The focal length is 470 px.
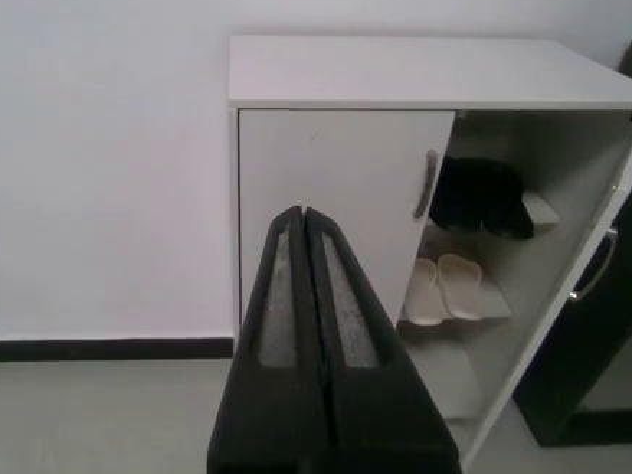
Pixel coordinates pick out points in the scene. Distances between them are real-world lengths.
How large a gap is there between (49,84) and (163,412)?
25.41 inches

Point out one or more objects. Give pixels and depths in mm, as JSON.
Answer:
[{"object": "cabinet", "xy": [438, 72], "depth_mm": 550}]

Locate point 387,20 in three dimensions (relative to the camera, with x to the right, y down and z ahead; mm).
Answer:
(98, -302, 678)

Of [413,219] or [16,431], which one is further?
[16,431]

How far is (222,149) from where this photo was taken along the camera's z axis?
2.448ft

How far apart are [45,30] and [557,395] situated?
101.9 cm

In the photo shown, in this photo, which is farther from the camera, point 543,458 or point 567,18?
point 543,458

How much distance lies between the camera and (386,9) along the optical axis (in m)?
0.669

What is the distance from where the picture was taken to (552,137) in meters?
0.704

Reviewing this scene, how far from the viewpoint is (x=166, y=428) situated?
902 mm

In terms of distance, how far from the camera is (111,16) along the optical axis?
1.998 ft

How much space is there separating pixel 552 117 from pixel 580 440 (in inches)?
24.94

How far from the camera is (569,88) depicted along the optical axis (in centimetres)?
53.8

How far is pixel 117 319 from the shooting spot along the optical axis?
3.048 feet

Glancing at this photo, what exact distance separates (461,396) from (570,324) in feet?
0.742

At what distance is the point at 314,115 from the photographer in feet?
1.534

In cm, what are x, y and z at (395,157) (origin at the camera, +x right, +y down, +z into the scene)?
(8.2, -8.4, 51.4)

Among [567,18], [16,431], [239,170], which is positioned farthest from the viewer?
[16,431]
